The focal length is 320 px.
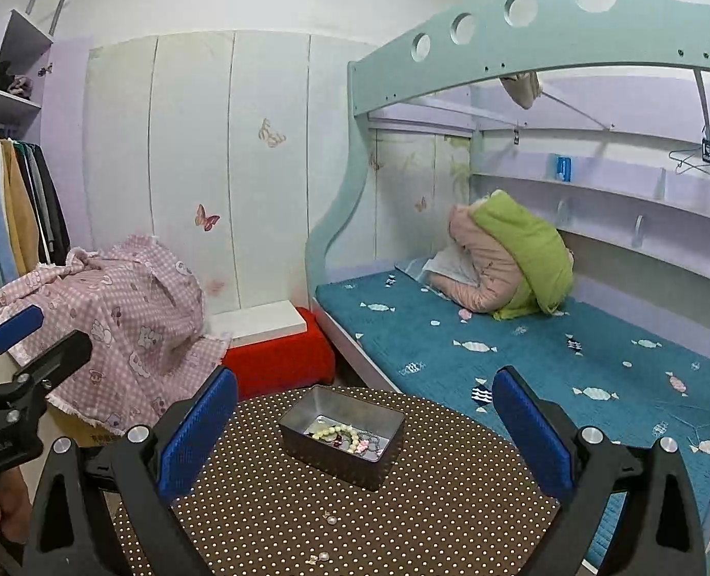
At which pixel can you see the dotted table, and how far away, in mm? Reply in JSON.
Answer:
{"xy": [416, 536], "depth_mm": 271}

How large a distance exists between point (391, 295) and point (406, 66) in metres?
1.084

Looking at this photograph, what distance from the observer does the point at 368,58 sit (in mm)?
1224

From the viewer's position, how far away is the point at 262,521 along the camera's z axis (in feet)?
0.956

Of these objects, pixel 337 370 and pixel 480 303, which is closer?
pixel 480 303

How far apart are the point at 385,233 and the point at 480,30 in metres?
1.273

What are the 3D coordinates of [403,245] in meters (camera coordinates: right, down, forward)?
(0.294, -0.257, 1.903)

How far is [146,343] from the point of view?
0.849 m

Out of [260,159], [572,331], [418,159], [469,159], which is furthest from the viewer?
[469,159]

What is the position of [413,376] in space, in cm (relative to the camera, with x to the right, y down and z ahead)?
(19.1, 29.0, 99.8)

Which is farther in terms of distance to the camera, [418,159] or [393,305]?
[418,159]

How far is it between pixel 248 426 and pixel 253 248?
121.7 cm

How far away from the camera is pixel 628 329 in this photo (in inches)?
42.34

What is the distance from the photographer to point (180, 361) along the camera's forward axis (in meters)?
1.173

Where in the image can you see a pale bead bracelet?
[336, 431]

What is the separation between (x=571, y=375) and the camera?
88.6cm

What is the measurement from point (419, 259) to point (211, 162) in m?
1.308

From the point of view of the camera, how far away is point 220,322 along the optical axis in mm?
1453

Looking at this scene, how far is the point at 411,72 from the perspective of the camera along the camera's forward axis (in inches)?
38.93
